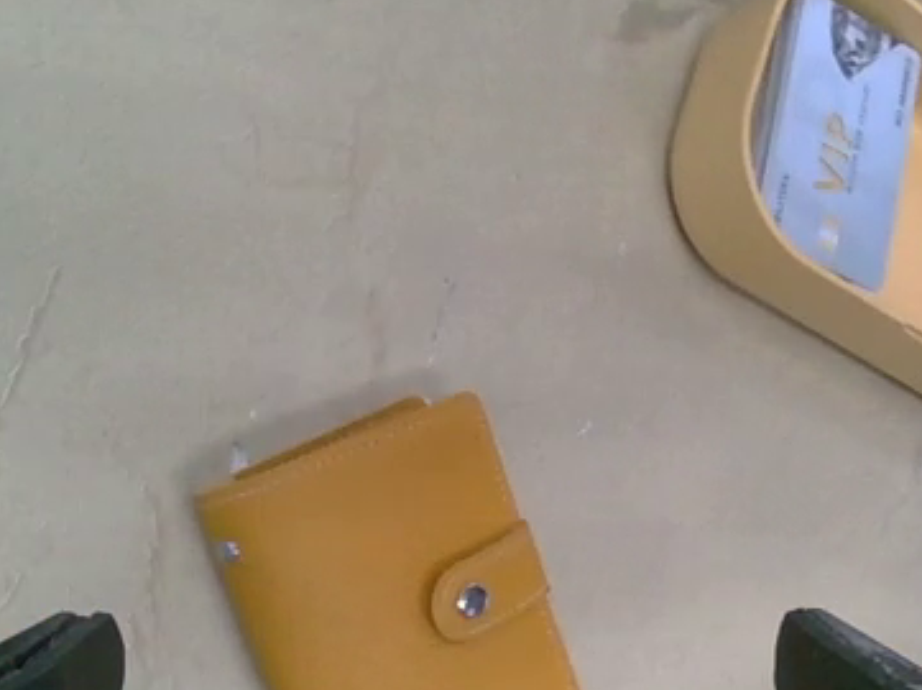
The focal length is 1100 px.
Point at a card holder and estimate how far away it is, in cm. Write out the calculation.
Pixel: (369, 535)
Edges: (265, 677), (539, 559)
Apparent size = sqrt((539 - 265)^2 + (677 - 559)^2) = 298 px
Real size ≈ 8.0 cm
Distance = focal length * real size / apparent size = 1100 * 8.0 / 298 = 29.5 cm
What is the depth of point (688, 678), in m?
0.359
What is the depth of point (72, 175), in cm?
26.8
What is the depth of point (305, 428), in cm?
29.6
